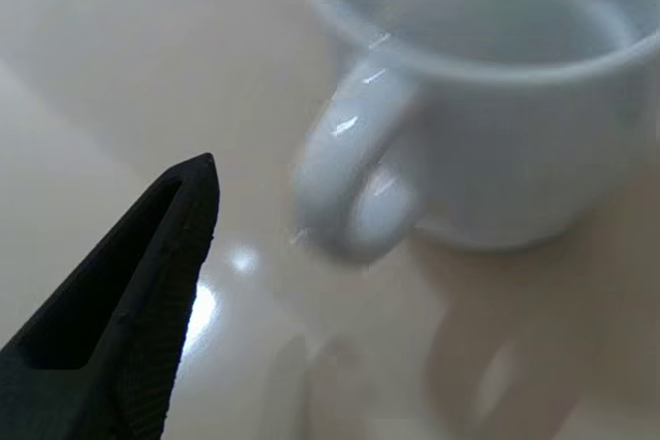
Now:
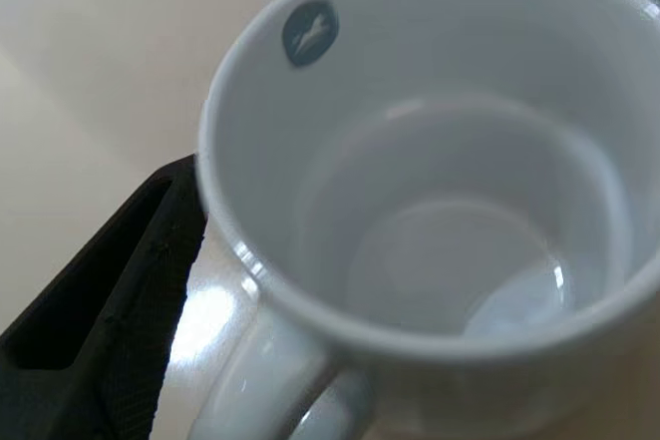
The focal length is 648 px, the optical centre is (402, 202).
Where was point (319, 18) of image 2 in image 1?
out of view
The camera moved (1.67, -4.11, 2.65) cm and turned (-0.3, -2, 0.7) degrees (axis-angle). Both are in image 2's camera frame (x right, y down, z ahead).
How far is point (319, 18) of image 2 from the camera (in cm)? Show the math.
Same point in image 1: out of view, so can't triangulate
Depth ≈ 11.9 cm
